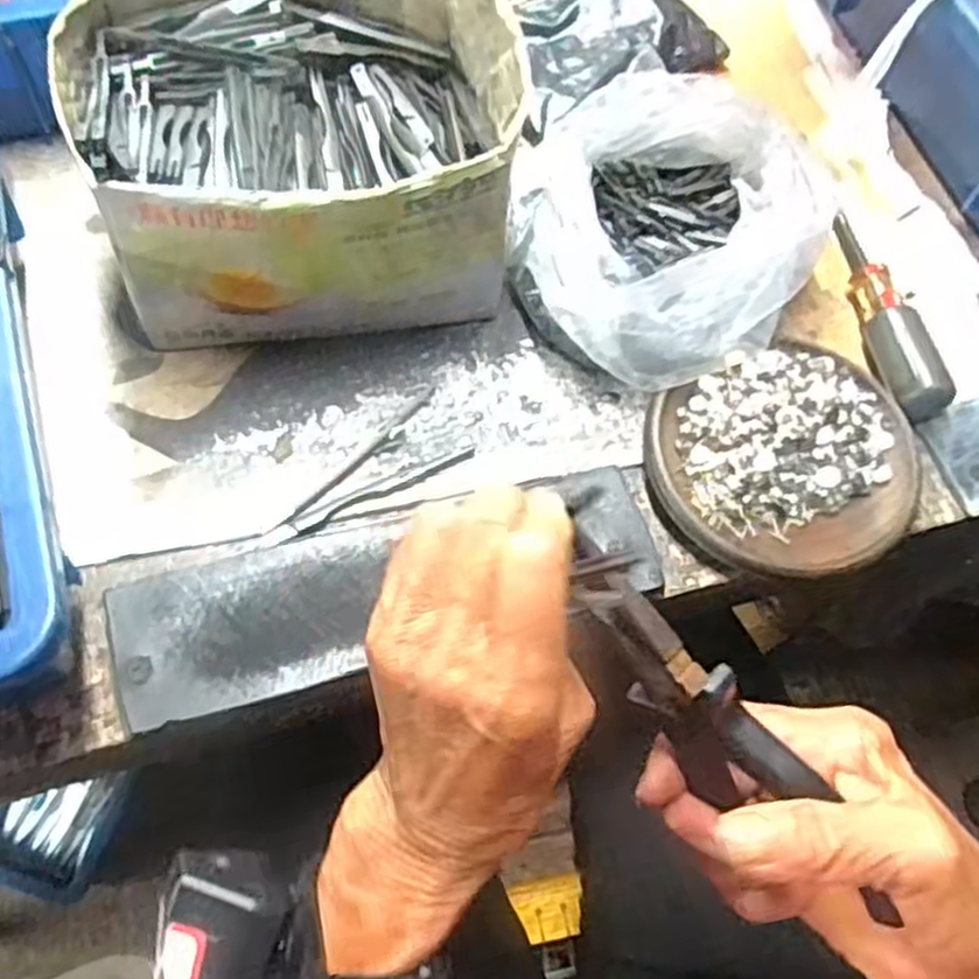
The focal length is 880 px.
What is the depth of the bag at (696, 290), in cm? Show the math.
Edges: (508, 232), (831, 232)
Real size ≈ 14.8 cm
Apparent size = 831 - 508 = 323 px
Distance from the camera = focal length × real size / apparent size = 880 × 14.8 / 323 = 40.3 cm
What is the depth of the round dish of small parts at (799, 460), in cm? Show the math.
Edges: (642, 460), (921, 460)
Real size ≈ 12.0 cm
Apparent size = 921 - 642 = 279 px
Distance from the camera = focal length × real size / apparent size = 880 × 12.0 / 279 = 37.8 cm
